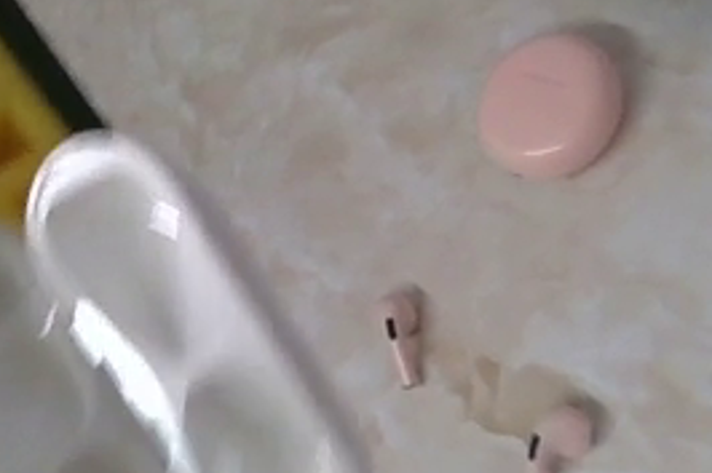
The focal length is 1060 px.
Taking depth into account, what's the distance between the round pink case at (550,113) and the pinkish earbud at (563,436)? Tell me briefly.
It's about 10.1 cm.
Would a 8 cm slot accommodate the round pink case at (550,113) widthwise? (yes/no)
yes
the depth at the round pink case at (550,113)? Tell me briefly.
I'd say 33.3 cm.
